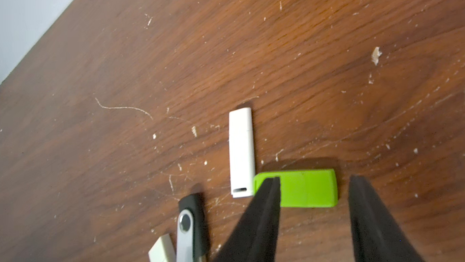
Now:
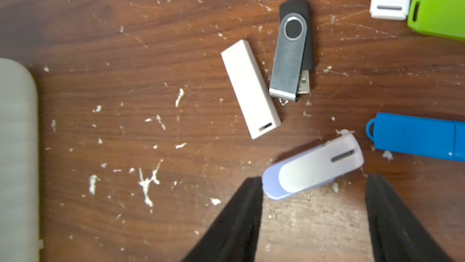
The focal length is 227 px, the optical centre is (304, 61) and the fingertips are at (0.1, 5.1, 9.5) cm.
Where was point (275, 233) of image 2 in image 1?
out of view
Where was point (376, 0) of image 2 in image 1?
[232, 185]
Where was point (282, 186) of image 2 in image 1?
out of view
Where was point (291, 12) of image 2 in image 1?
[183, 209]
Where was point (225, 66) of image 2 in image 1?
out of view
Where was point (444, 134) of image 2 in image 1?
out of view
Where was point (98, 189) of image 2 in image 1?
out of view
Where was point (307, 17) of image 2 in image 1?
[196, 208]
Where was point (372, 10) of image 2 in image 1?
[232, 193]
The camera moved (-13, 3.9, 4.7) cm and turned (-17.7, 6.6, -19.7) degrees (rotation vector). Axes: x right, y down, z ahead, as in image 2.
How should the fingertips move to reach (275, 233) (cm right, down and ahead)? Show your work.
Match in image 1: out of view, so can't triangulate
Estimated depth ≈ 13.8 cm
Right of the camera ≈ -1.8 cm
Down from the camera ≈ 9.7 cm
Offset = (right, down, depth) - fingertips = (-1.8, 9.7, 13.8) - (0.1, 5.1, 9.5) = (-1.9, 4.6, 4.3) cm
Between the fingers? no
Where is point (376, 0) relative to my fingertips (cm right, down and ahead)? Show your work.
Match in image 1: (232, 185)
Lens distortion: small
Corrected for the turn = (232, 185) rotated by (17.7, -6.6, 19.7) degrees = (186, 77)
Disparity in x = 186 - 376 = -190 px
Pixels from centre = 186 - 304 = -118 px
Depth = (focal length · move right - pixels from centre · move ahead) / disparity = (227 · (-13) - (-118) · 4.7) / (-190) = (-2951 - (-554.6)) / (-190) = -2396.4 / (-190) = 12.6 cm
Right of the camera ≈ 4.0 cm
Down from the camera ≈ -3.2 cm
Offset = (right, down, depth) - fingertips = (4.0, -3.2, 12.6) - (0.1, 5.1, 9.5) = (3.9, -8.3, 3.1) cm
Between the fingers? no
